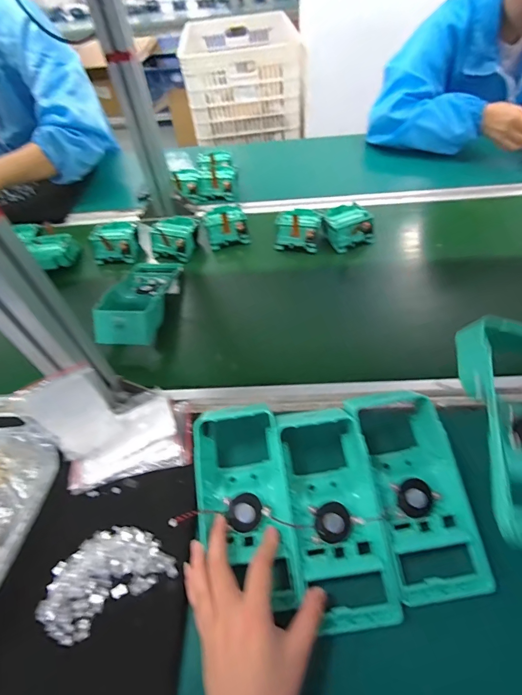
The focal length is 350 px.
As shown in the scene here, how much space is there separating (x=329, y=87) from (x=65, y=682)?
205.0cm

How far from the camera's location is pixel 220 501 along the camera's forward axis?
0.338 meters

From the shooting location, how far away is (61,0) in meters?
0.725

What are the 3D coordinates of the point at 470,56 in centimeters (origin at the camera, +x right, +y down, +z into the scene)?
(45.1, -62.7, 75.5)

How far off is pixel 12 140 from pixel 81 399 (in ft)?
2.527

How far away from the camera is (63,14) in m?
0.737

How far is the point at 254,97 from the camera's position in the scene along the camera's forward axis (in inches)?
53.33

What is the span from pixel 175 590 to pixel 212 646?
63 mm

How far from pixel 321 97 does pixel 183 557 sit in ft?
6.421

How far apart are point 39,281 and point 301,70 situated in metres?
1.458

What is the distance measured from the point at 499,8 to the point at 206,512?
1083 mm

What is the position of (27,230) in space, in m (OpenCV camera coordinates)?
(-0.434, -0.219, 0.653)

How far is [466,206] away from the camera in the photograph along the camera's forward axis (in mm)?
704

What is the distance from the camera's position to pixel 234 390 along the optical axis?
0.455 m

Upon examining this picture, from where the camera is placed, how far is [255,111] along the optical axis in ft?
4.599

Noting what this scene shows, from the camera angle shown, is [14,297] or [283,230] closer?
[14,297]

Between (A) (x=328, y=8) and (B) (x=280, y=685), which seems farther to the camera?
(A) (x=328, y=8)

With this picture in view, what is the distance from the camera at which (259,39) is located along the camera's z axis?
1690mm

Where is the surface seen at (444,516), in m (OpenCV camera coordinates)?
(0.169, 0.156, 0.324)

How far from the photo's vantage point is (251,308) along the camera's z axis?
574 mm

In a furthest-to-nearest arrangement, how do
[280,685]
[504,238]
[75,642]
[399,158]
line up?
1. [399,158]
2. [504,238]
3. [75,642]
4. [280,685]

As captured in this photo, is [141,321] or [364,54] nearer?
[141,321]

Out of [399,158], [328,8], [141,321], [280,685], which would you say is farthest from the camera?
[328,8]
